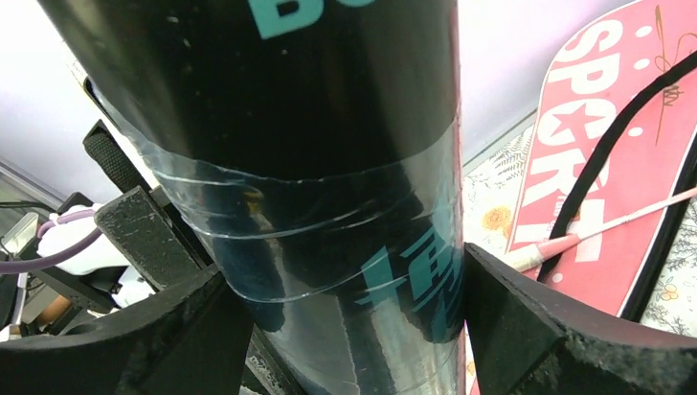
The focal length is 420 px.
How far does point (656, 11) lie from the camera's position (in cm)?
59.4

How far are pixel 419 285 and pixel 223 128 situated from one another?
5.7cm

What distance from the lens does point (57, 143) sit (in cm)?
64.4

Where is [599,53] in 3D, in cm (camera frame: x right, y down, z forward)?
(38.8, -22.2, 62.5)

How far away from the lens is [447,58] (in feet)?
0.24

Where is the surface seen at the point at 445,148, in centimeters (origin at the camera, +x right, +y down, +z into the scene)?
(1.9, -1.0, 8.2)

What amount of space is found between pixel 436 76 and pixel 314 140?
24mm

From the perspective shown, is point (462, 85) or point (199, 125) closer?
point (199, 125)

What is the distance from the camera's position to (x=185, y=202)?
0.08 m

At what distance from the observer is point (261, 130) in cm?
6.4

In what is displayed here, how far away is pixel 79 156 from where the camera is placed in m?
0.66

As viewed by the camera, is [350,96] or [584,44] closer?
[350,96]

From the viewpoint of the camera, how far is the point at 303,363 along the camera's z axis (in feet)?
0.38

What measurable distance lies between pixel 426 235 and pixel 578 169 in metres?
0.51

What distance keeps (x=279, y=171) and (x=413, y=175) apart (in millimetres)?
25

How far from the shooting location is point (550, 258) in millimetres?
465

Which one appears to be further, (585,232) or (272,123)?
(585,232)

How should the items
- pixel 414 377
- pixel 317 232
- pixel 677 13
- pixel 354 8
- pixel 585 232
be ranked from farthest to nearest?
pixel 677 13, pixel 585 232, pixel 414 377, pixel 317 232, pixel 354 8

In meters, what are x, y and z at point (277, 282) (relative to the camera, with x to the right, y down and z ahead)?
(-0.015, 0.018, 0.089)

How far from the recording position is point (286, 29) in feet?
0.18

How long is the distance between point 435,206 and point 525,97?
743 mm

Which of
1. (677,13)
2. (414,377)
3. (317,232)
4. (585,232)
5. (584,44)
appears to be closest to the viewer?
(317,232)

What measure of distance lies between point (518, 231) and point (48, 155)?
2.310ft
